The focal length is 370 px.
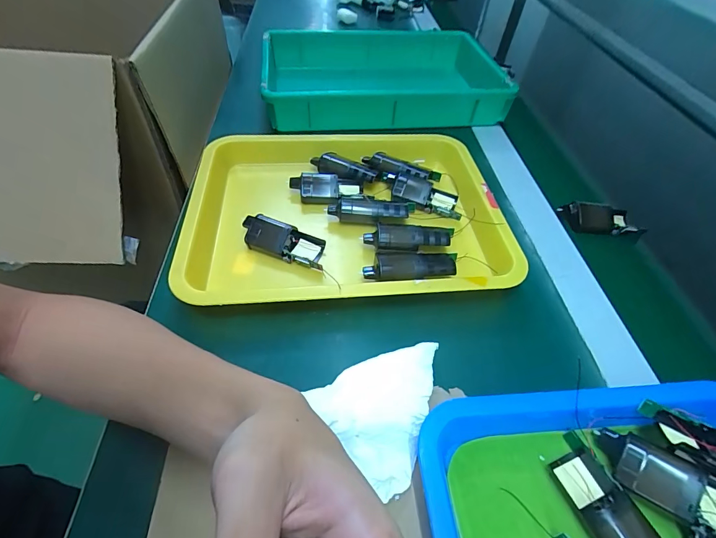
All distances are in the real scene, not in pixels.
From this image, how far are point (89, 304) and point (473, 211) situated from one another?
378 mm

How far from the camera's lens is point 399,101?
20.84 inches

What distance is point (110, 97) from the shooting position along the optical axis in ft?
1.123

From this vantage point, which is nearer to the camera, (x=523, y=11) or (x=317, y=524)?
(x=317, y=524)

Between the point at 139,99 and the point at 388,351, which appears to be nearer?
the point at 388,351

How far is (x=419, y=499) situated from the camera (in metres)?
0.250

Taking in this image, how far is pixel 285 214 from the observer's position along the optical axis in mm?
437

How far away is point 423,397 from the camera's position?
0.277 m

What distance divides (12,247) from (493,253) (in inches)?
18.64

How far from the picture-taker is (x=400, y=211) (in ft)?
1.354

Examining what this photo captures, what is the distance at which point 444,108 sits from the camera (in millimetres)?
551

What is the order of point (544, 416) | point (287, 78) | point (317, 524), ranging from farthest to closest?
point (287, 78) > point (544, 416) > point (317, 524)

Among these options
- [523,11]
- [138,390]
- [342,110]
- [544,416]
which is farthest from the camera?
[523,11]

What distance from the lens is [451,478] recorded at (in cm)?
25.5

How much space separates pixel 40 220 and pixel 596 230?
0.608 m

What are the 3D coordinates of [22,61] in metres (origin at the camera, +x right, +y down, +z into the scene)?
(-0.296, -0.183, 0.328)

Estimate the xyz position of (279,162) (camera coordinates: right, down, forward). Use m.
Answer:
(-0.104, -0.140, 0.487)

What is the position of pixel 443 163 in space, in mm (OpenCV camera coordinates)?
(116, -143, 501)

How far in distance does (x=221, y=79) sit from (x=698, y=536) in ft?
3.191

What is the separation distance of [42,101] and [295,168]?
0.839 ft

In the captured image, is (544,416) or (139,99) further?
(139,99)

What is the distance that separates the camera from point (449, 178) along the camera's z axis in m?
0.488

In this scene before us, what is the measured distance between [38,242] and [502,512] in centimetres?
46.8
